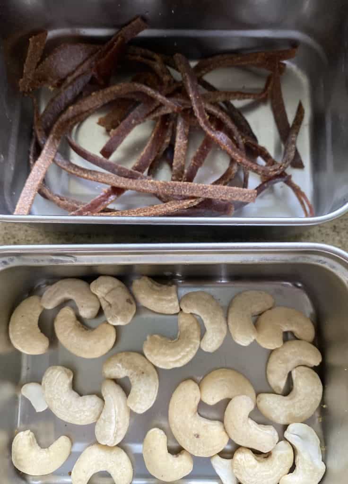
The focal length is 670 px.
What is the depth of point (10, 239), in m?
0.255
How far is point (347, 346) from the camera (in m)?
0.235
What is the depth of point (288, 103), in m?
0.269
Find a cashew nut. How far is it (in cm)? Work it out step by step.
Pixel: (195, 423)
Opposite edges: (176, 387), (211, 455)
Span in pixels = √((211 − 176)² + (455 − 387)²) = 76 px
True span ≈ 2.7 cm
Distance = focal length × true span / span in pixels = 670 × 2.7 / 76 = 23.8 cm
